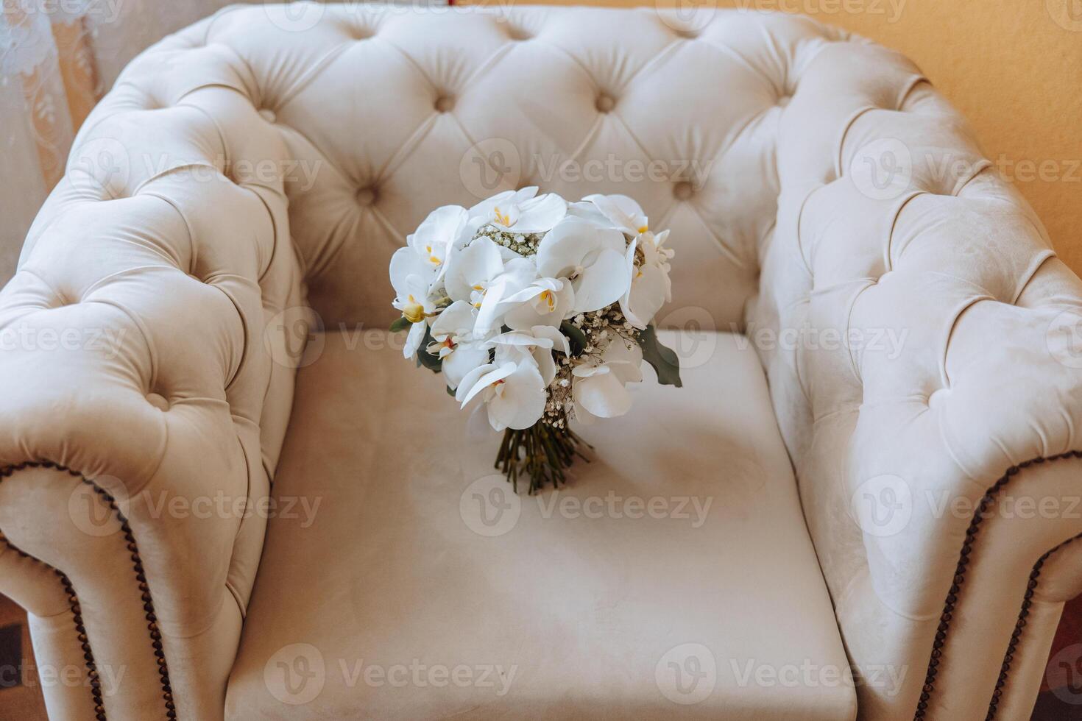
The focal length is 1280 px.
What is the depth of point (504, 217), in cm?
109.6
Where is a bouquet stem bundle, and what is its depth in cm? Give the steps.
Location: (539, 455)
Edges: (495, 463), (591, 446)
Span in pixels = sqrt((591 - 495)**2 + (463 - 446)**2) = 97 px
Physical span ~ 9.2 cm
Depth = focal length * physical span / span in pixels = 1280 * 9.2 / 97 = 121.4 cm
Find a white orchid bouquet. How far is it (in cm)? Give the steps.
Location: (536, 315)
Edges: (460, 207), (603, 416)
Span in pixels = sqrt((603 - 460)**2 + (416 - 207)**2) = 253 px
Physical span ~ 21.6 cm
Depth = focal length * physical span / span in pixels = 1280 * 21.6 / 253 = 109.3 cm
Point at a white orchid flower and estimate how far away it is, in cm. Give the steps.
Location: (412, 294)
Edges: (408, 248), (412, 356)
Span in pixels = sqrt((412 - 408)**2 + (356 - 248)**2) = 108 px
Physical span ~ 9.3 cm
Depth = focal length * physical span / span in pixels = 1280 * 9.3 / 108 = 110.2 cm
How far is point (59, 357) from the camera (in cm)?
96.7
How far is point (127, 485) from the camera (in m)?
0.95
